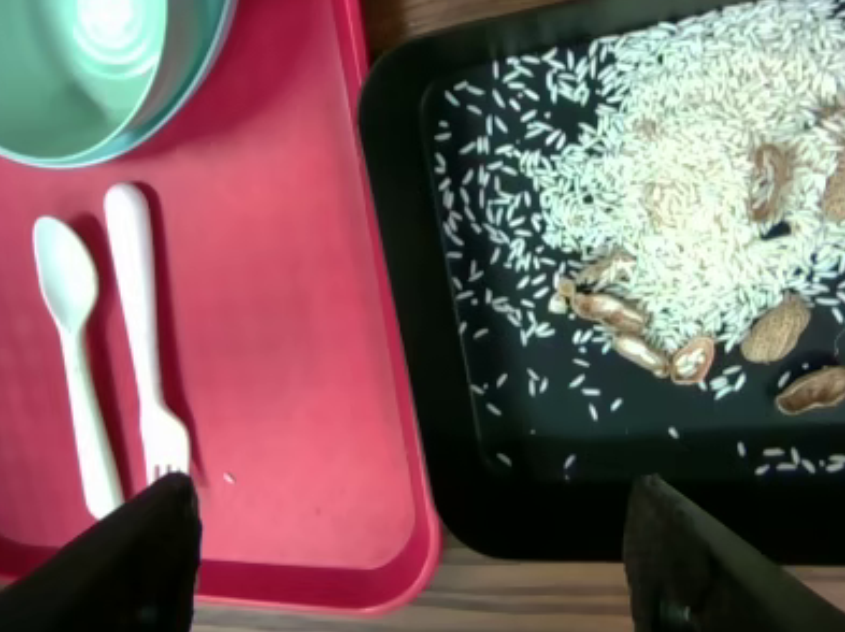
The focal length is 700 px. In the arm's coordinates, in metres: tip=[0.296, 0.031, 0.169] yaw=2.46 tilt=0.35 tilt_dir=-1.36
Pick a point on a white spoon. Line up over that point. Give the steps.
White spoon: pixel (65, 267)
Where the gripper would land: (542, 251)
Offset right in the image ≈ -0.218 m
Offset up in the image ≈ -0.021 m
Image right, in the arm's axes = (cos(yaw), sin(yaw)) = (cos(2.46), sin(2.46)) = (-0.777, 0.630)
Image up, in the arm's axes = (-sin(yaw), cos(yaw)) = (-0.630, -0.777)
Move = offset right · image right + offset up · image up = -0.218 · (-0.777, 0.630) + (-0.021) · (-0.630, -0.777) = (0.183, -0.121) m
Target = tip + move = (0.296, 0.031) + (0.183, -0.121) = (0.479, -0.090) m
Distance to move = √(0.183² + (-0.121)²) = 0.219 m
Lined up before moving (within 0.02 m)? 0.219 ≥ 0.02, so no
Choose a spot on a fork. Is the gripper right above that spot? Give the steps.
Fork: pixel (127, 209)
Where the gripper would land: (542, 251)
Offset right in the image ≈ -0.179 m
Offset up in the image ≈ 0.008 m
Image right, in the arm's axes = (cos(yaw), sin(yaw)) = (cos(2.46), sin(2.46)) = (-0.777, 0.630)
Image up, in the arm's axes = (-sin(yaw), cos(yaw)) = (-0.630, -0.777)
Move = offset right · image right + offset up · image up = -0.179 · (-0.777, 0.630) + 0.008 · (-0.630, -0.777) = (0.134, -0.119) m
Target = tip + move = (0.296, 0.031) + (0.134, -0.119) = (0.430, -0.088) m
Distance to move = √(0.134² + (-0.119)²) = 0.179 m
Lined up (within 0.02 m)? 0.179 ≥ 0.02, so no
